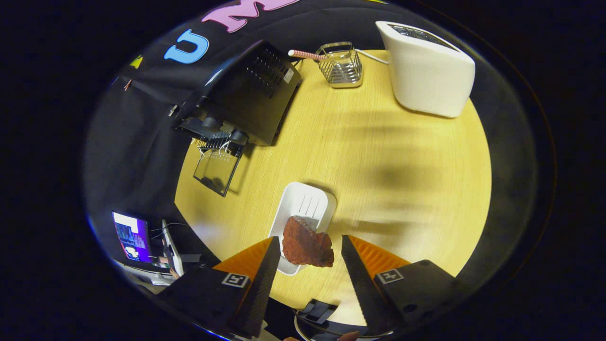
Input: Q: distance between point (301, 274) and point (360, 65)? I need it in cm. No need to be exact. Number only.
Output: 51
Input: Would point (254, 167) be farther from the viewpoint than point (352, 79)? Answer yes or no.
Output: yes
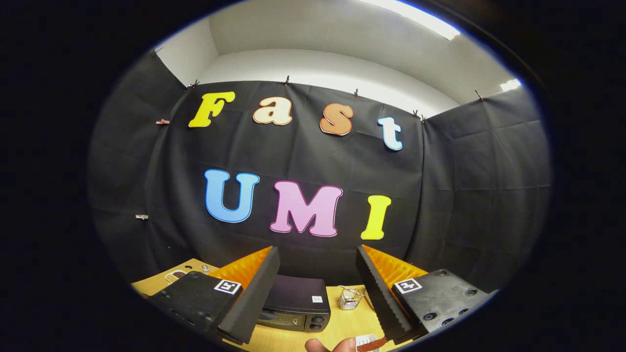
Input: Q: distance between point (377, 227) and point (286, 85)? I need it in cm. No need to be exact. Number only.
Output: 125
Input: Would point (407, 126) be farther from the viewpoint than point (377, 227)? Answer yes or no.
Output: yes
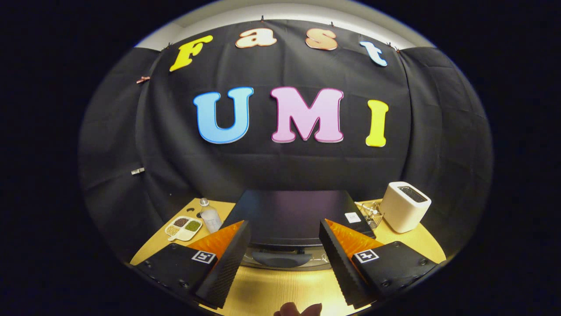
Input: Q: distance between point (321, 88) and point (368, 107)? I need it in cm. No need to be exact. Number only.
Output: 29
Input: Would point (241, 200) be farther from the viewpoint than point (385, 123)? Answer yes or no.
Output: no
